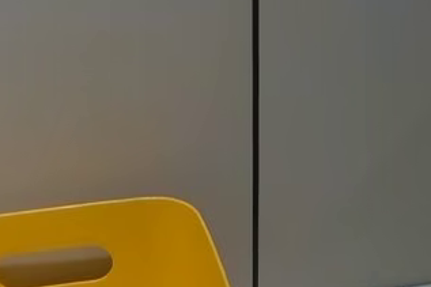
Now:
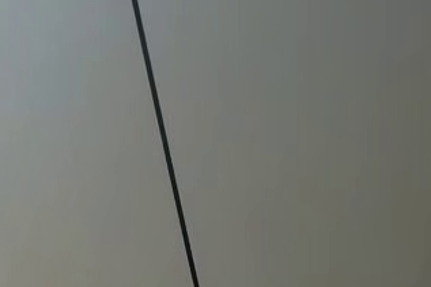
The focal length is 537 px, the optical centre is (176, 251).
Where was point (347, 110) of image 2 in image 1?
out of view
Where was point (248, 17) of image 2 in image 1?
out of view
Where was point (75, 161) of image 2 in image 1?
out of view
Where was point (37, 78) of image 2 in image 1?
out of view
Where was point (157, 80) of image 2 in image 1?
out of view
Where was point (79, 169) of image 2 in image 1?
out of view
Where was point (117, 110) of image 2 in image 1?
out of view
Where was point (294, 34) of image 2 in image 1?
out of view
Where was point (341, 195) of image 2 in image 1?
out of view
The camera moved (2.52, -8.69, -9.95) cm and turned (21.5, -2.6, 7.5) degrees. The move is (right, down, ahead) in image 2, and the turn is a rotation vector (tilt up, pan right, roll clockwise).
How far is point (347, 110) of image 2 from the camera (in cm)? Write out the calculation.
In image 1: out of view, so can't triangulate
Depth ≈ 41.2 cm
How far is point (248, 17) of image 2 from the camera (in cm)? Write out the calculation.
In image 1: out of view, so can't triangulate
Depth ≈ 38.9 cm
